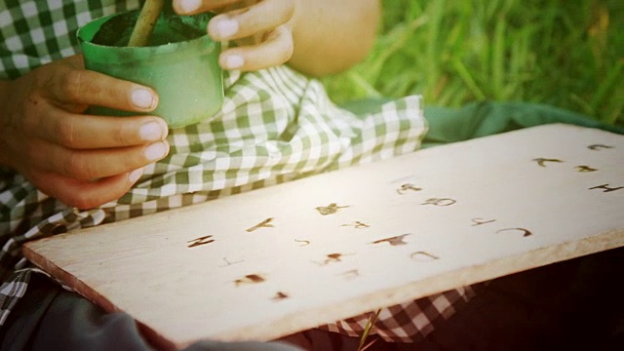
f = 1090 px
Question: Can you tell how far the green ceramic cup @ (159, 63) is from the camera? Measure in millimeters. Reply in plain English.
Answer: The distance from the camera to the green ceramic cup @ (159, 63) is 638 mm.

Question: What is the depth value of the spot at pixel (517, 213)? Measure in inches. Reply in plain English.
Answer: Relative to the camera, the spot at pixel (517, 213) sits at a depth of 27 in.

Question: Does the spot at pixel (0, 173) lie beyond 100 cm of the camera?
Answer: No.

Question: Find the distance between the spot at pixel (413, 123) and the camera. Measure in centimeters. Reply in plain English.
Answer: Relative to the camera, the spot at pixel (413, 123) sits at a depth of 84 cm.

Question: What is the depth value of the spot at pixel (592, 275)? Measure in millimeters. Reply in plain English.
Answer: The z-distance from the camera to the spot at pixel (592, 275) is 741 mm.

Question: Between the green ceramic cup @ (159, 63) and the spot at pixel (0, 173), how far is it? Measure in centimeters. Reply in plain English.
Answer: Between the spot at pixel (0, 173) and the green ceramic cup @ (159, 63), the distance is 22 cm.

